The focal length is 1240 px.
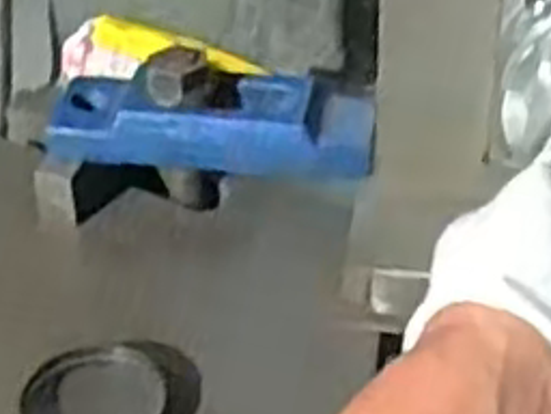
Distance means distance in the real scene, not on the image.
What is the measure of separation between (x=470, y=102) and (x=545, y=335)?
176 millimetres

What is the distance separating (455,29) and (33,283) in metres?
0.226

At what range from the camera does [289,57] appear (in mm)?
720

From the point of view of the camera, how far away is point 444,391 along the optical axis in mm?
355

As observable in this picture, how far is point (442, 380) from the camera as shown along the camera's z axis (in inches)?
14.02

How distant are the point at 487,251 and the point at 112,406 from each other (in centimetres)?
19.7

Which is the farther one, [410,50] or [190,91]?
[190,91]

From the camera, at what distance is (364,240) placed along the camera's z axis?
56.1 centimetres

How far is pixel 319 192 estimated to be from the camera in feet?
2.184

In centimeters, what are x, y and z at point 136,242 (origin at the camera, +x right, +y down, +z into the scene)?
(-7.0, 1.8, 62.3)

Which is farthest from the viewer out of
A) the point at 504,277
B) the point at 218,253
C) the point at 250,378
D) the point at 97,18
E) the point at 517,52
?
the point at 97,18

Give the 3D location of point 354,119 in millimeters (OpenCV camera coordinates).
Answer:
(38, -42, 601)

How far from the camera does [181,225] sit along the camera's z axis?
0.637 meters

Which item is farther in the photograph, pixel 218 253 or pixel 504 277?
pixel 218 253

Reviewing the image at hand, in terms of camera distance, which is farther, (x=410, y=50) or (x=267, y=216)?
(x=267, y=216)

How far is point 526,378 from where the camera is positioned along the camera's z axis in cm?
37.1

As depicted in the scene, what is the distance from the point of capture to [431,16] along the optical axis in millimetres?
523

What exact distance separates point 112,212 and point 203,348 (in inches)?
4.04

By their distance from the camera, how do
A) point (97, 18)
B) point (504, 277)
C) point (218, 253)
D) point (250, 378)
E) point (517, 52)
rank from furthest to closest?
point (97, 18) > point (218, 253) > point (250, 378) > point (517, 52) > point (504, 277)

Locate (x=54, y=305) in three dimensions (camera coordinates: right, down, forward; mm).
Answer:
(-103, 46, 575)

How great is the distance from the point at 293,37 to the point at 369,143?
0.145 meters

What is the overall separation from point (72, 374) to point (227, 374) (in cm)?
7.2

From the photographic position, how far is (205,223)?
2.107 ft
